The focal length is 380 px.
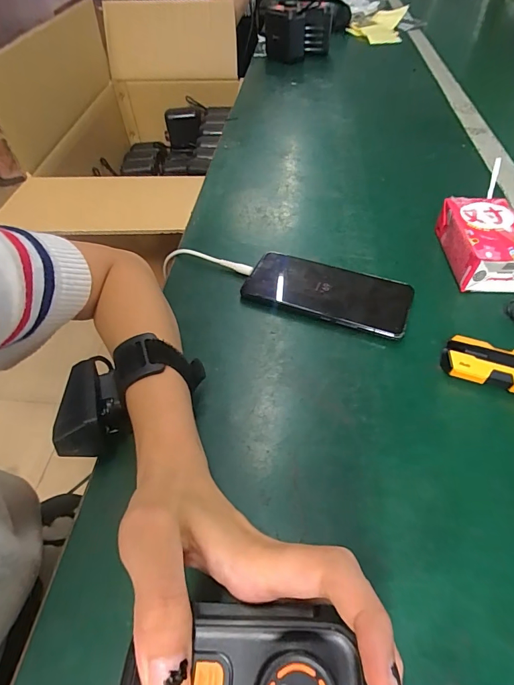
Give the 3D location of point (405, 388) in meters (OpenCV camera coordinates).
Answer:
(0.121, 0.036, 0.302)

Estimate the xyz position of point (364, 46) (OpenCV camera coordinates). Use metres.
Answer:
(0.281, -0.762, 0.942)

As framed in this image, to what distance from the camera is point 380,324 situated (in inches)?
12.96

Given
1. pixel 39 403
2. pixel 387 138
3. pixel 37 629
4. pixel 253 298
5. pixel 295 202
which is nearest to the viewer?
pixel 37 629

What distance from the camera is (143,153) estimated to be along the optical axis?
107.3 centimetres

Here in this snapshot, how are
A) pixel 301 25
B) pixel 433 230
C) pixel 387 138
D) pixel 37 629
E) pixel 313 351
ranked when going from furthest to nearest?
pixel 301 25, pixel 387 138, pixel 433 230, pixel 313 351, pixel 37 629

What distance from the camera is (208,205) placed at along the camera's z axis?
0.483 meters

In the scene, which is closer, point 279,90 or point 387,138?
point 387,138

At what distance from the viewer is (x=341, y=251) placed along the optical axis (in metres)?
0.411

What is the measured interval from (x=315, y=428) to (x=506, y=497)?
0.131 m

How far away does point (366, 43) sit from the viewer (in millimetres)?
954

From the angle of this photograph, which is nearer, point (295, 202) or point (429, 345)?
point (429, 345)

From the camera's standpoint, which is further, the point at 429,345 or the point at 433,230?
the point at 433,230

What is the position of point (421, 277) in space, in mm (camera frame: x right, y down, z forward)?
(171, -68, 381)

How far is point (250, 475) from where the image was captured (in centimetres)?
26.3

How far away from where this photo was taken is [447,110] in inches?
25.69

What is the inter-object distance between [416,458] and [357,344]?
105mm

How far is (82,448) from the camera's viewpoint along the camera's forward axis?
0.834 ft

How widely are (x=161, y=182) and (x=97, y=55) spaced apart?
832 mm

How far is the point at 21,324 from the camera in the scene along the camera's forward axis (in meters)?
0.240

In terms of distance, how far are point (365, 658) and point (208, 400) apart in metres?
0.206

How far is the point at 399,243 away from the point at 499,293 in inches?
4.51

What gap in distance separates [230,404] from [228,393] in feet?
0.035
